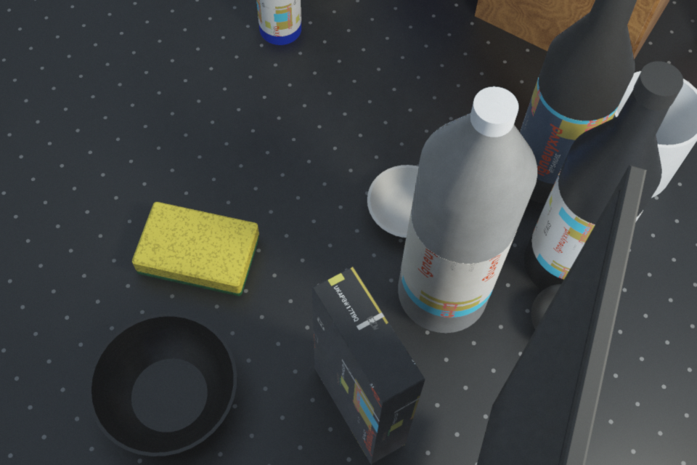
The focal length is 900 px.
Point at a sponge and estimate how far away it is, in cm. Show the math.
Position in the image: (196, 248)
Edge pixels: (141, 236), (251, 260)
Apparent size = sqrt((251 - 141)^2 + (260 - 236)^2) = 113 px
Actual size: about 11.0 cm
Depth = focal length * actual size / apparent size = 900 * 11.0 / 113 = 87.6 cm
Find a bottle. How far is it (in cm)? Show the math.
Position in the image: (465, 213)
Edge pixels: (415, 188), (516, 229)
Apparent size = sqrt((516 - 415)^2 + (229 - 188)^2) = 109 px
Actual size: about 8.5 cm
Depth = focal length * actual size / apparent size = 900 * 8.5 / 109 = 70.2 cm
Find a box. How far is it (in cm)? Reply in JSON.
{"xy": [364, 365], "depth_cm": 64.4}
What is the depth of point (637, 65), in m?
1.01
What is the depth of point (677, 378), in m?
0.84
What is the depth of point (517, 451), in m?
0.49
